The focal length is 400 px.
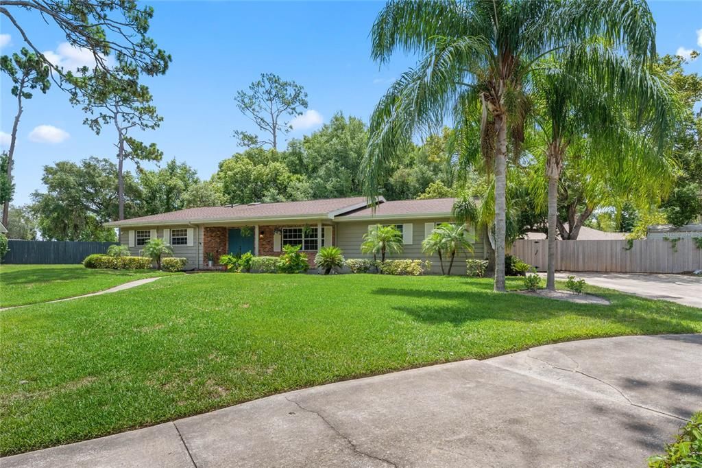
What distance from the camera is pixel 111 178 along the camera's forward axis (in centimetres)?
3328

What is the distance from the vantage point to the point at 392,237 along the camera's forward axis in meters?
15.6

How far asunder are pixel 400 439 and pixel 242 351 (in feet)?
8.19

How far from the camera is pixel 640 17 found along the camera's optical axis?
7531 millimetres

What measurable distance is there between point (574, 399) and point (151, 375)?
3.92 m

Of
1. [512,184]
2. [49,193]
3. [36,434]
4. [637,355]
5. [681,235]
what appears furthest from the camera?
[49,193]

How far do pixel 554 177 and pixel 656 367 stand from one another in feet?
23.3

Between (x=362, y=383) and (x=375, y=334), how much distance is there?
1603mm

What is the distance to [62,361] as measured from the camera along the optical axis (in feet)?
14.2

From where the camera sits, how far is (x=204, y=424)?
3004 mm

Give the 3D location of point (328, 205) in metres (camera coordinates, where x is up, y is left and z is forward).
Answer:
(1.36, 1.07, 18.94)

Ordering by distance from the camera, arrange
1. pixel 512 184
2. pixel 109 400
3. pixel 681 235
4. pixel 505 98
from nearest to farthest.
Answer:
pixel 109 400, pixel 505 98, pixel 512 184, pixel 681 235

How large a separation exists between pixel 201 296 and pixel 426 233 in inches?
395

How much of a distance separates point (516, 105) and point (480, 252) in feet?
24.1

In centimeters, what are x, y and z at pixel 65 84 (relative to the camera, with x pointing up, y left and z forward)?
(523, 1001, 1386)

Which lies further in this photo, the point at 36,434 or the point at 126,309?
the point at 126,309

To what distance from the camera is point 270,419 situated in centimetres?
305

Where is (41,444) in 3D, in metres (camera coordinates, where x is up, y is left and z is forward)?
(-1.46, 2.15, 2.74)

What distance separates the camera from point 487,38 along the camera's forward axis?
947 centimetres

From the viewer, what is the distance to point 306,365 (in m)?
4.19

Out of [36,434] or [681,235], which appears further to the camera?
[681,235]

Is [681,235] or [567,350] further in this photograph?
[681,235]

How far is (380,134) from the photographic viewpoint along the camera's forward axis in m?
8.83
